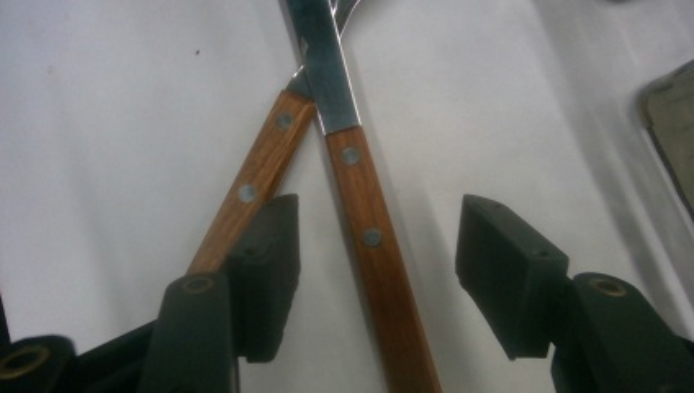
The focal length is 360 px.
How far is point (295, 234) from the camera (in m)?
0.10
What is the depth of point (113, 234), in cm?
12.6
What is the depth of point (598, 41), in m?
0.13
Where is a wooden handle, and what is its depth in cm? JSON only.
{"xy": [406, 356], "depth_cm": 11.0}
